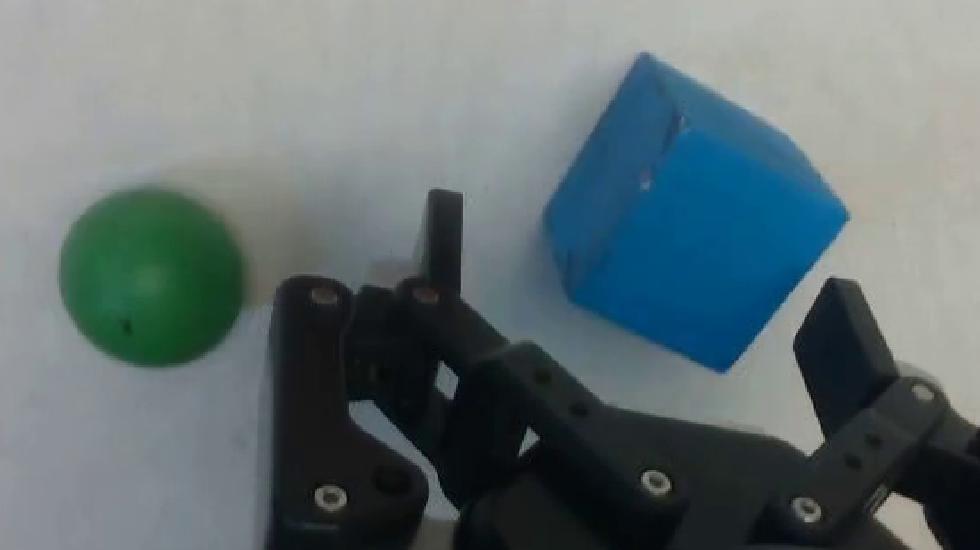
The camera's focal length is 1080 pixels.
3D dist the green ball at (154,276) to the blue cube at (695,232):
124 mm
